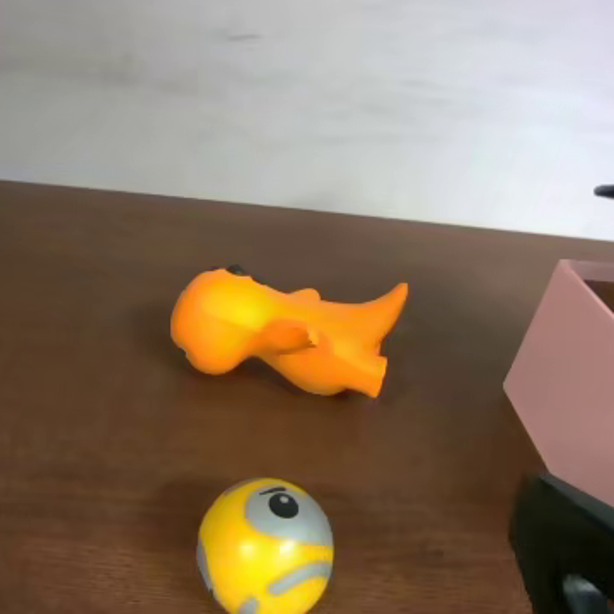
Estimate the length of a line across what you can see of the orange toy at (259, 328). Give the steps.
Actual span ≈ 12.7 cm
Edges: (173, 320), (380, 340)
Apparent span = √((380 − 173)² + (340 − 320)²) = 208 px
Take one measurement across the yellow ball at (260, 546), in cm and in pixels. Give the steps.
Actual span ≈ 5.5 cm
Edges: (198, 546), (331, 546)
Apparent span = 331 − 198 = 133 px
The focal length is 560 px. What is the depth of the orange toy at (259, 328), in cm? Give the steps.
Depth = focal length × actual span / apparent span = 560 × 12.7 / 208 = 34.2 cm
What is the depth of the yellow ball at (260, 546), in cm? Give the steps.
Depth = focal length × actual span / apparent span = 560 × 5.5 / 133 = 23.2 cm
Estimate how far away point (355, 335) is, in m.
0.332
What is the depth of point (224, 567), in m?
0.218
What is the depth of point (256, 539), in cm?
21.8
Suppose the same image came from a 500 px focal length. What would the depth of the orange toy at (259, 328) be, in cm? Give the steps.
Depth = focal length × actual span / apparent span = 500 × 12.7 / 208 = 30.5 cm
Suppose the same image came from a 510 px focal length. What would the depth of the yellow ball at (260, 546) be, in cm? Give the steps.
Depth = focal length × actual span / apparent span = 510 × 5.5 / 133 = 21.1 cm
